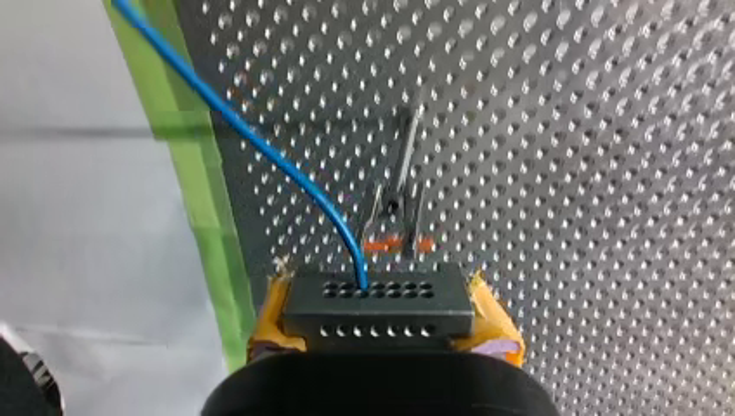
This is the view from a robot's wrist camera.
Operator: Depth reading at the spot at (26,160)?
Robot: 45.2 cm
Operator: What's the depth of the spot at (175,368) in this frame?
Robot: 56.9 cm
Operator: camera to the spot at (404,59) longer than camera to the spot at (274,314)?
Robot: Yes
